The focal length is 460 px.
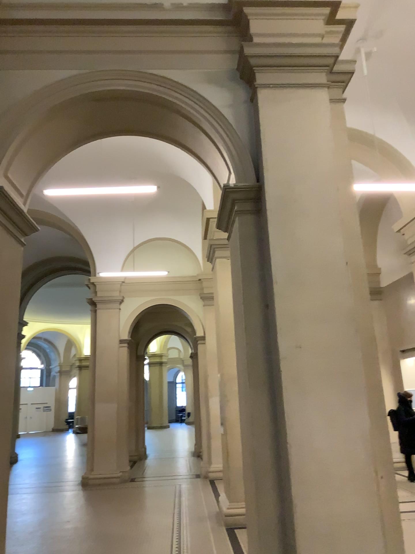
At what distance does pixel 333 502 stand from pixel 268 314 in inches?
46.1

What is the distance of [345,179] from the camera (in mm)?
3424

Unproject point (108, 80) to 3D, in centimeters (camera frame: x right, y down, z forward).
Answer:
(-77, -149, 359)

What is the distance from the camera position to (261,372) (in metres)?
3.05

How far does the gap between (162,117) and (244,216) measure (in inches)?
47.0

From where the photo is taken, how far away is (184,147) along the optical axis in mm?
4047

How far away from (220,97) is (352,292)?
5.97 ft

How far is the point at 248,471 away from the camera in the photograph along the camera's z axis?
3.06m

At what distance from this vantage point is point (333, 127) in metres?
3.39

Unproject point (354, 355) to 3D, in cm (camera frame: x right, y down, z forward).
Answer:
(94, 53, 293)

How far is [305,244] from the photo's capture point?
3.11m

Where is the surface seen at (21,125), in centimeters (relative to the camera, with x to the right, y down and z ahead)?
(-139, -109, 346)

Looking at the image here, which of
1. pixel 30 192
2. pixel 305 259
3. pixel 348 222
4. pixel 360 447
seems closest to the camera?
pixel 360 447

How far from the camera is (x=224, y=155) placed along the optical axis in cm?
348

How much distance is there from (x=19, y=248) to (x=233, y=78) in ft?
7.28

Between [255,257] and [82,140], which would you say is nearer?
[255,257]

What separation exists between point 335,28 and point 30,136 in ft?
8.37

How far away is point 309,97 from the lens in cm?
342

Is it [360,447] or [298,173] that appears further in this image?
[298,173]

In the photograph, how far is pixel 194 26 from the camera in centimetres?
372

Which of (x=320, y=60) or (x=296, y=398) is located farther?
(x=320, y=60)

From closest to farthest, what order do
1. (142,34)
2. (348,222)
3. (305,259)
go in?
(305,259)
(348,222)
(142,34)

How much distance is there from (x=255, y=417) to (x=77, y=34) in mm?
3191
